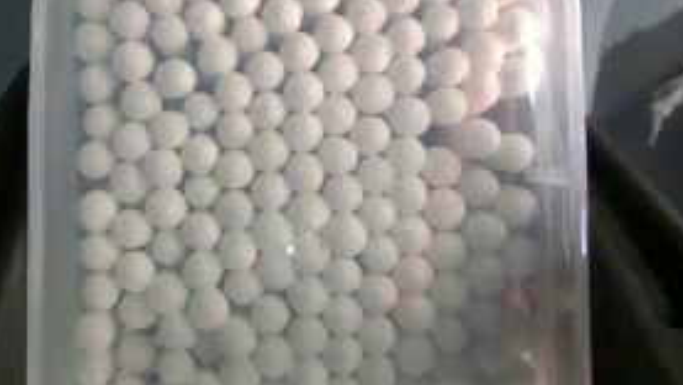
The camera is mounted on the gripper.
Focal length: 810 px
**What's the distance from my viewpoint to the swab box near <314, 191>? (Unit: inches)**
4.1 in

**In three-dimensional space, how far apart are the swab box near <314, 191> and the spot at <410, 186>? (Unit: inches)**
0.5 in

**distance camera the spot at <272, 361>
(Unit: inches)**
4.1 in

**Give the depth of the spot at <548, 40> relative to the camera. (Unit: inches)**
4.3 in

